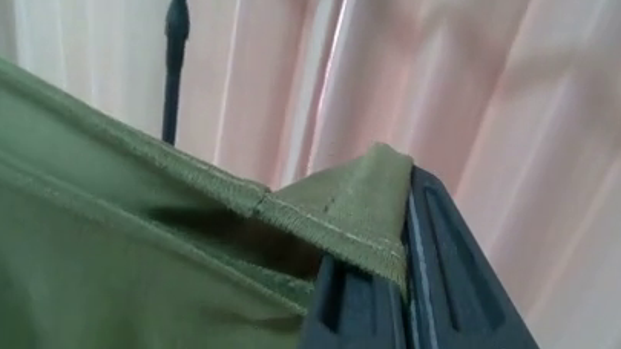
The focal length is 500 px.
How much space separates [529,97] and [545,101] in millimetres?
24

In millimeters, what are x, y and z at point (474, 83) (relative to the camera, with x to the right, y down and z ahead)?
(259, -142, 763)

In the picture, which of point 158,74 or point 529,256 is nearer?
point 529,256

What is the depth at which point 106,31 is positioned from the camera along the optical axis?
52.18 inches

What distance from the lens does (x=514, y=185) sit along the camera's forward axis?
739 millimetres

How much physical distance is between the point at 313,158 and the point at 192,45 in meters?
0.387

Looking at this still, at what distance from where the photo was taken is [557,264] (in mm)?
755

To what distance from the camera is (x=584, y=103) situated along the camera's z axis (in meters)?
0.657

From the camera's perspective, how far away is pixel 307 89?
95.3 cm

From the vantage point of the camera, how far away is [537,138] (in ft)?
2.294

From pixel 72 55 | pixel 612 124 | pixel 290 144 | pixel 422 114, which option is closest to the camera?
pixel 612 124

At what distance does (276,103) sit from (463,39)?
0.437 m

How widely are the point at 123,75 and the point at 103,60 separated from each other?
86 millimetres

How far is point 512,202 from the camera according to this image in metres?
0.747

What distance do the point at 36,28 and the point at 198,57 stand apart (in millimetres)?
731

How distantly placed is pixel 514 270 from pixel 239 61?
664 mm

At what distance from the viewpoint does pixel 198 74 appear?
1.148 m

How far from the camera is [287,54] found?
39.28 inches

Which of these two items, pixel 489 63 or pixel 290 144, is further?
pixel 290 144

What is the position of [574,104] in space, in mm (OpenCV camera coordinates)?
(369, -98, 664)

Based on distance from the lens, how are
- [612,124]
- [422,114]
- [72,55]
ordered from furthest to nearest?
[72,55] → [422,114] → [612,124]

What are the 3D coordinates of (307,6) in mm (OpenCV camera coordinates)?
(-1, -303, 923)

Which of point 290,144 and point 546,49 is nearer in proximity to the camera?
point 546,49
